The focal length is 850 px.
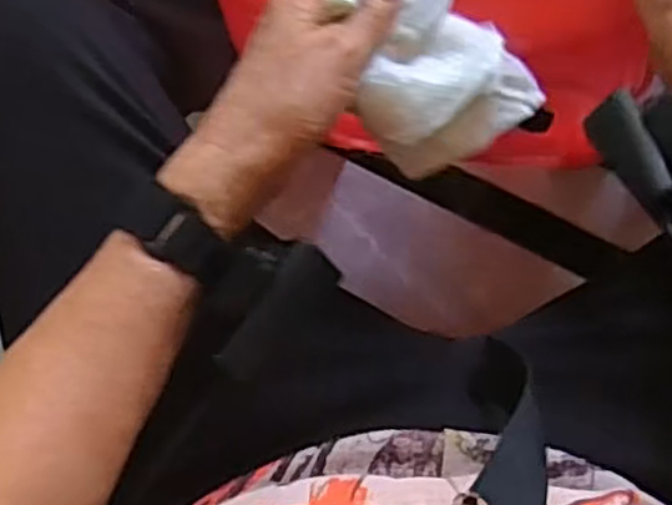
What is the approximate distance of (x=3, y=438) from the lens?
344 mm

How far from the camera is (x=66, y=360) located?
356mm

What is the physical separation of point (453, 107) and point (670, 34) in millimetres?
115

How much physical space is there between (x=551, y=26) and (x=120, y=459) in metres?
0.370

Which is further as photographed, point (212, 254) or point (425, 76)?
point (425, 76)

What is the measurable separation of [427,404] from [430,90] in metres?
0.166

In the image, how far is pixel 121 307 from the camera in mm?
361

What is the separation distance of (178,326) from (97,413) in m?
0.051

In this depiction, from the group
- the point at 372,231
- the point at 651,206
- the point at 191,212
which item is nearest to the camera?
the point at 191,212

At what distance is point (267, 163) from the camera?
1.260 ft

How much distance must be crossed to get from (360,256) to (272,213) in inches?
4.61

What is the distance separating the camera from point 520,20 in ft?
1.780

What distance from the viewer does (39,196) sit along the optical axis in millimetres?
492

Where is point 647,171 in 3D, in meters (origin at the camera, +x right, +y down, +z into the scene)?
(0.150, -0.039, 0.408)

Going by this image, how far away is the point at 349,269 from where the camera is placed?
100.6 centimetres

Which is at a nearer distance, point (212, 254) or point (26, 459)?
point (26, 459)

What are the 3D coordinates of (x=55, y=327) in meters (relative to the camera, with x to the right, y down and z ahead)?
(-0.119, 0.032, 0.363)

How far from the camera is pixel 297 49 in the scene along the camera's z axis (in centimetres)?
38.4

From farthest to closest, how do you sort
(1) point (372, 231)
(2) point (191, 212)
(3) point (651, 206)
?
(1) point (372, 231), (3) point (651, 206), (2) point (191, 212)

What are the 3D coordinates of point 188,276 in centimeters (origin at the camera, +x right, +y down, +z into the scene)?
(-6.5, 1.0, 37.6)

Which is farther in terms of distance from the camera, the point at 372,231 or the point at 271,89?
the point at 372,231

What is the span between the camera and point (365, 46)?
0.398 meters

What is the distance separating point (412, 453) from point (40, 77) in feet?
0.938
